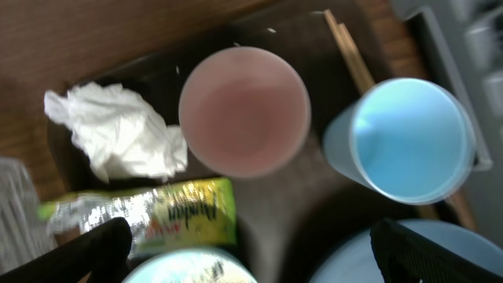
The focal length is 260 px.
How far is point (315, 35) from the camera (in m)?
0.241
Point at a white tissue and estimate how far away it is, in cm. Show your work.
Pixel: (134, 148)
Endpoints: (111, 85), (120, 178)
Apparent span = sqrt((120 - 111)**2 + (178 - 85)**2) = 93 px
True span ~ 7.7 cm
Distance from the camera = focal length * true span / apparent span = 260 * 7.7 / 93 = 21.5 cm
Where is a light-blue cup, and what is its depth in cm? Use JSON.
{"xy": [398, 138], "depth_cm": 20.1}
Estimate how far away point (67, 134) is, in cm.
22.2
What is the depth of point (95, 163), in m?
0.201
